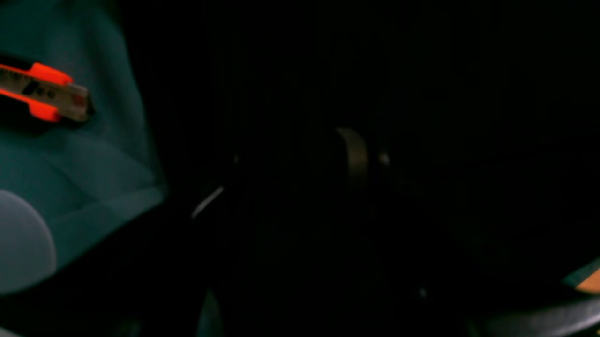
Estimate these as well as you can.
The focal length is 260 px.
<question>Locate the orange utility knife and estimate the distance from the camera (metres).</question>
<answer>(x=42, y=94), 0.147 m</answer>
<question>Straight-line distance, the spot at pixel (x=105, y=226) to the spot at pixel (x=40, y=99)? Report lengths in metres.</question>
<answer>0.083 m</answer>
